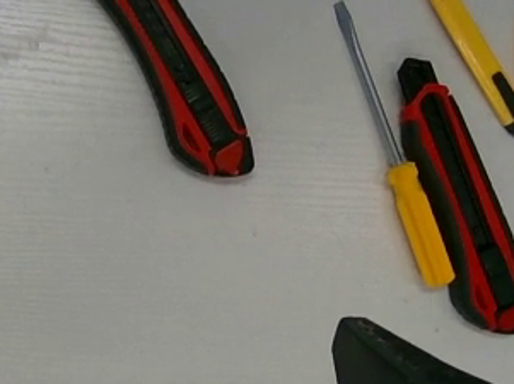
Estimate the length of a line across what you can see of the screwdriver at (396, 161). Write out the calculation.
True size ≈ 15.8 cm
Edge pixels: (340, 3), (441, 286)
Apparent size = √((441 - 340)² + (286 - 3)²) = 300 px
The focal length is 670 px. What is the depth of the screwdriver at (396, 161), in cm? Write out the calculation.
Depth = focal length × true size / apparent size = 670 × 15.8 / 300 = 35.3 cm
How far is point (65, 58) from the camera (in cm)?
33.5
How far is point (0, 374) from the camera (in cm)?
34.0
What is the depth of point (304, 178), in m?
0.354
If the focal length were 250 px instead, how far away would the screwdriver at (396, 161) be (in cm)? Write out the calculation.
Depth = focal length × true size / apparent size = 250 × 15.8 / 300 = 13.2 cm
